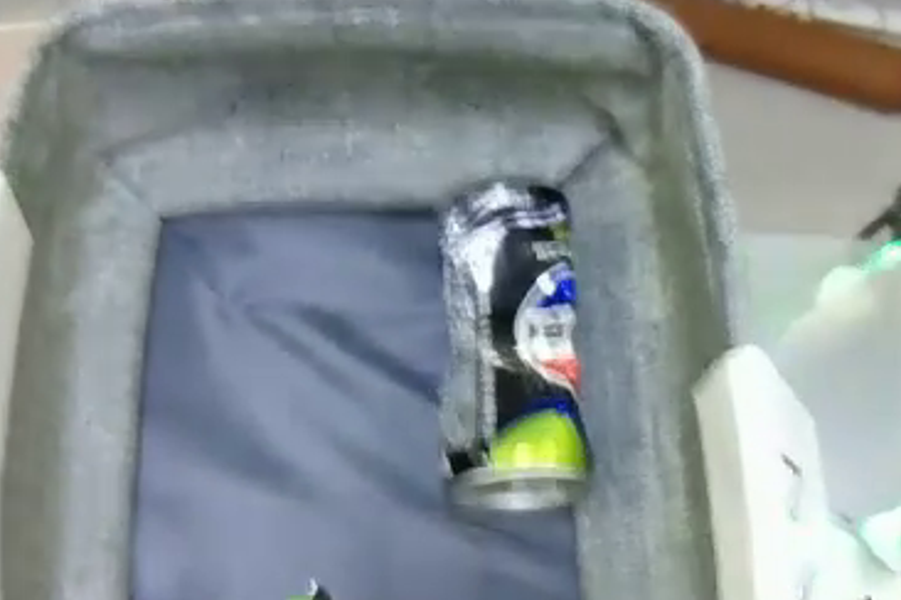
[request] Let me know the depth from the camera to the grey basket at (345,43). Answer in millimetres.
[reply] Around 287 millimetres
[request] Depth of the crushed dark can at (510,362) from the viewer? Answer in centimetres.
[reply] Around 29.3 centimetres
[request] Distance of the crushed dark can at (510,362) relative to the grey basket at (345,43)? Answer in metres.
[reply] Around 0.125 metres
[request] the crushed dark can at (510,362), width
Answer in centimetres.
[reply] Around 4.2 centimetres
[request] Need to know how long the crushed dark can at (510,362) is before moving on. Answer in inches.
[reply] Around 4.6 inches
